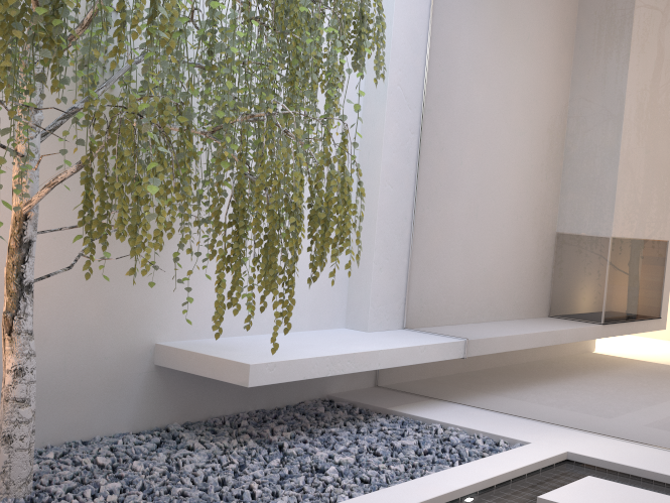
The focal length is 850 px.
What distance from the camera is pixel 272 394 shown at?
496 cm

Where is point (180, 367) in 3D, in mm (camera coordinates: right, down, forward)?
(-667, 540, 4338)

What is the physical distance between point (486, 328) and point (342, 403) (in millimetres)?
910

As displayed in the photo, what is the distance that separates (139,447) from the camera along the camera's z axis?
13.6 ft

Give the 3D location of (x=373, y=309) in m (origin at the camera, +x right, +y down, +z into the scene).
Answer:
(0.22, 0.34, 5.14)

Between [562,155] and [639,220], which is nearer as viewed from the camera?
[639,220]

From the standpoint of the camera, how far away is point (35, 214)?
11.4 feet

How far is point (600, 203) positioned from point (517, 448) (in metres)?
1.34

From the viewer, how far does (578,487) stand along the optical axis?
11.2 ft

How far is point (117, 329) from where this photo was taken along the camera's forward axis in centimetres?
436

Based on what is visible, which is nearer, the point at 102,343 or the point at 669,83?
the point at 669,83

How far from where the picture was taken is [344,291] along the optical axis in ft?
17.2

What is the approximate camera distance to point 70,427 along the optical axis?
14.0 ft

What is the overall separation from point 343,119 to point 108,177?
855mm

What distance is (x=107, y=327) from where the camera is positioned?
170 inches

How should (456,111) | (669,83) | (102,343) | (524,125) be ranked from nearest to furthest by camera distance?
(669,83)
(102,343)
(524,125)
(456,111)

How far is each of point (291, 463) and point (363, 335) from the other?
122cm

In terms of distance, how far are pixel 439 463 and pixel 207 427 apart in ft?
3.96

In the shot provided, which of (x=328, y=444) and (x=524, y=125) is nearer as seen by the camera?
(x=328, y=444)

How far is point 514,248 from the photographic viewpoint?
4.72 m

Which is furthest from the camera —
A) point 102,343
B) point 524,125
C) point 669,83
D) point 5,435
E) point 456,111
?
point 456,111

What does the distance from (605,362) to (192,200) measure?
2.33m

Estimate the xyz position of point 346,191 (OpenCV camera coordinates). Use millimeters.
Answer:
(36, -208, 3073)
